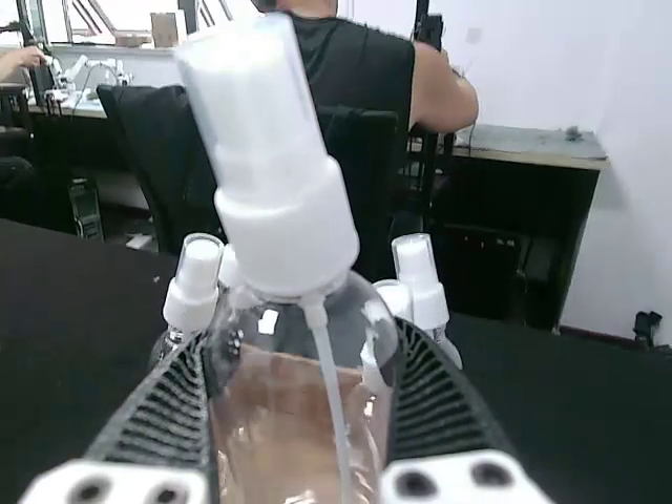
the spot at pixel x=645, y=113 distance from lens: 119.9 cm.
camera-nearest of the spot at pixel x=132, y=41 and the spot at pixel x=540, y=108: The spot at pixel x=540, y=108.
the spot at pixel x=77, y=161 ↔ the spot at pixel x=491, y=350 distance: 223.8 cm.
the spot at pixel x=153, y=119 depth estimate: 59.9 cm.
the spot at pixel x=420, y=230 compared to the spot at pixel x=77, y=161, nearer: The spot at pixel x=420, y=230.
Distance (the spot at pixel x=153, y=119, the spot at pixel x=132, y=41): 202.9 cm.
